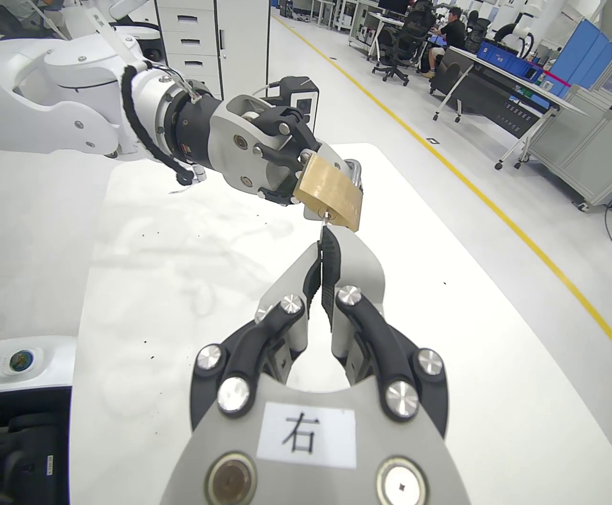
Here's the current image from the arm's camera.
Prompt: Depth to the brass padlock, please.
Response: Around 15.8 cm.

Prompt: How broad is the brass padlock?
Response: Around 3.7 cm.

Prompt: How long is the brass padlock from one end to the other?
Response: Around 5.4 cm.

